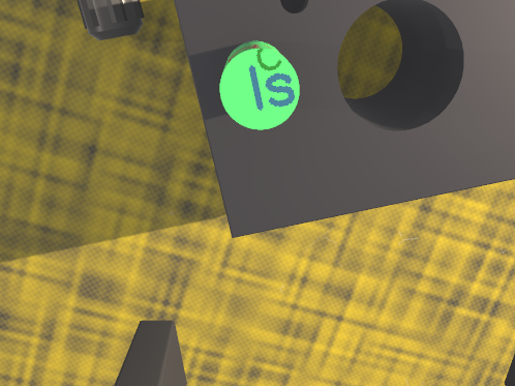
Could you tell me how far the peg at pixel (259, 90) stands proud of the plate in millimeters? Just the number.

40

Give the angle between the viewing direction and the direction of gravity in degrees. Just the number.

16

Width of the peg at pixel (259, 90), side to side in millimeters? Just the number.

18

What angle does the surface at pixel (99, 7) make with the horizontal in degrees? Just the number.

9

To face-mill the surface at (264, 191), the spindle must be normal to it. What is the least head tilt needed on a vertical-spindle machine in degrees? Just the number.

0

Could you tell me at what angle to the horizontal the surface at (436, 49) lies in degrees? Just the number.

90

